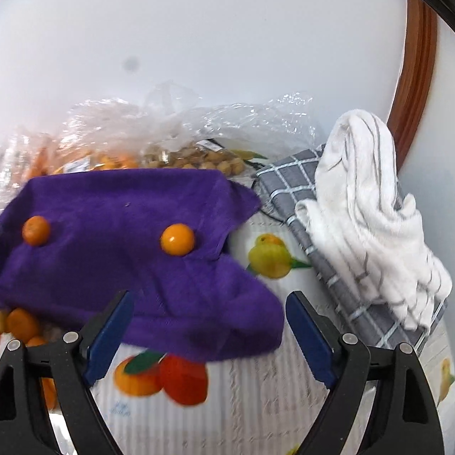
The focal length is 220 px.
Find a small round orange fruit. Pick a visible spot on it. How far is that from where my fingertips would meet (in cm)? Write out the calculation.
Where the fingertips would meet: pixel (210, 294), depth ≈ 12.9 cm
Small round orange fruit: pixel (178, 238), depth ≈ 21.9 cm
Ahead = object depth - fingertip depth = 21.9 - 12.9 = 9.0 cm
Right of the fingertips ≈ -3.2 cm
Down from the fingertips ≈ -3.2 cm
Distance = sqrt(ahead^2 + right^2 + down^2) = sqrt(9.0^2 + (-3.2)^2 + (-3.2)^2) = 10.1 cm
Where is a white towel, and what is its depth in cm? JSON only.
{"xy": [374, 244], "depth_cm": 17.6}
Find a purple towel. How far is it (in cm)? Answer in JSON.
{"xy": [200, 307], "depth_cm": 19.6}
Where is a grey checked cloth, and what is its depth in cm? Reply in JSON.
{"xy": [287, 181], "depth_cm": 27.4}
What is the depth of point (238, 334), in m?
0.160
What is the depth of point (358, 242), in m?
0.187
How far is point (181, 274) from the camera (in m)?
0.219
